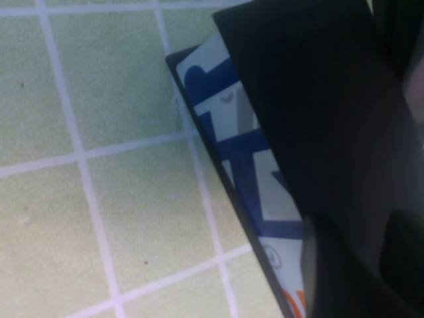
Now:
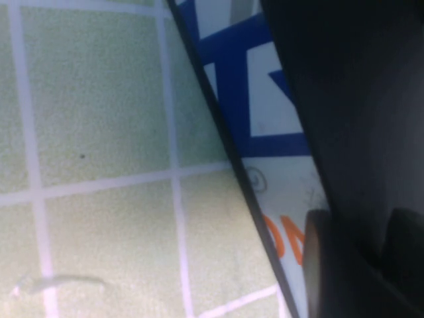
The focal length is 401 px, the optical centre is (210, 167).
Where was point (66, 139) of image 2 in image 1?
[132, 252]
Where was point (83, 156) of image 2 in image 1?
[146, 263]
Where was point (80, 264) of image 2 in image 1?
out of view
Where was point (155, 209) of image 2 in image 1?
[209, 293]
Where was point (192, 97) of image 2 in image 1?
[225, 193]
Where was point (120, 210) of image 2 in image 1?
[181, 300]
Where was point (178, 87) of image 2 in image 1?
[212, 187]
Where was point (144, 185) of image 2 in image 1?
[197, 275]
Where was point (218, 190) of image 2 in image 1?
[259, 265]
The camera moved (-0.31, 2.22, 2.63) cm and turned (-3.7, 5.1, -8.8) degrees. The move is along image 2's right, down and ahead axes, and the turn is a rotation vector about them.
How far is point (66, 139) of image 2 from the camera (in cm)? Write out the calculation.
In image 1: (132, 252)
Lens distortion: small
With the camera's turn undone = (132, 252) rotated by (3.7, -5.1, 8.8) degrees = (85, 211)
Parallax in y = 211 - 139 = 72 px
Pixels from centre = 211 - 167 = 44 px
Depth = (focal length · move down - pixels from centre · move ahead) / parallax = (401 · 2.22 - 44 · 2.63) / 72 = (890.22 - 115.72) / 72 = 774.5 / 72 = 10.8 cm
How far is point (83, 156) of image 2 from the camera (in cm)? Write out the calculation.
In image 1: (146, 263)
Lens distortion: small
With the camera's turn undone = (146, 263) rotated by (3.7, -5.1, 8.8) degrees = (98, 224)
Parallax in y = 224 - 156 = 68 px
Pixels from centre = 224 - 167 = 57 px
Depth = (focal length · move down - pixels from centre · move ahead) / parallax = (401 · 2.22 - 57 · 2.63) / 68 = (890.22 - 149.91) / 68 = 740.31 / 68 = 10.9 cm
